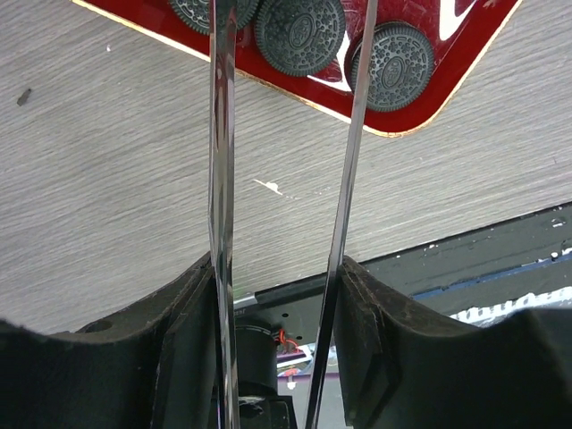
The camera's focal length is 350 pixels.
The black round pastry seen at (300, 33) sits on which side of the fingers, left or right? Right
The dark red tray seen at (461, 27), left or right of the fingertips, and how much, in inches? Right 3.9 inches
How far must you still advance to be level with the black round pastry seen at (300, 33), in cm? 10.1 centimeters
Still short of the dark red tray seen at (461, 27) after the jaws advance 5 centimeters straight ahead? Yep
